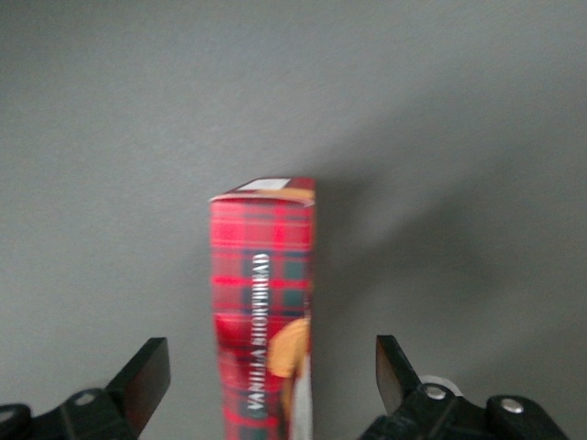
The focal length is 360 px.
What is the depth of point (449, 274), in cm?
24.5
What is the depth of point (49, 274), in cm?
25.5
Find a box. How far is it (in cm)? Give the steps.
Pixel: (261, 220)
Edge pixels: (213, 308), (309, 308)
Size in pixels = 309 − 213 = 96 px
True size ≈ 3.9 cm
Depth = focal length × true size / size in pixels = 360 × 3.9 / 96 = 14.6 cm
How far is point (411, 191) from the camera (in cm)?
23.6
